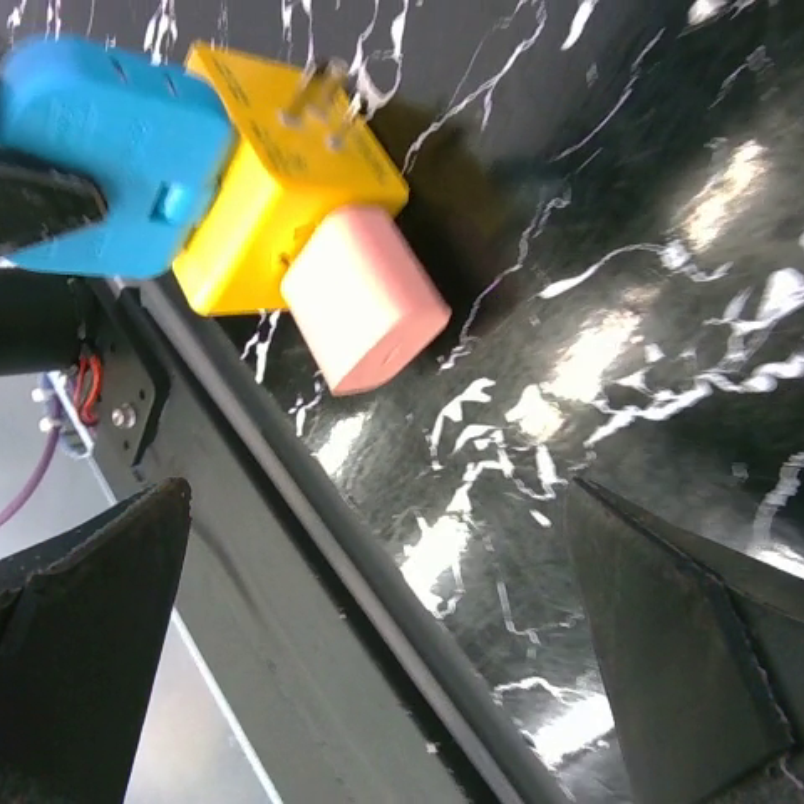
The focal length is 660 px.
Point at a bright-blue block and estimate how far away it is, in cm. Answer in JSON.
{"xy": [128, 121], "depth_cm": 15.6}
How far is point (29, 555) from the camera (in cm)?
9.9
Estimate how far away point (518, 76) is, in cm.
19.0
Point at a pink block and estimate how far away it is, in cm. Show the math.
Pixel: (362, 297)
Edge pixels: (315, 230), (401, 368)
Span in the image = √((401 − 315)² + (368 − 230)²) = 163 px
Actual span ≈ 5.0 cm
Distance = focal length × actual span / span in the image = 660 × 5.0 / 163 = 20.2 cm
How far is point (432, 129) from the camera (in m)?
0.213
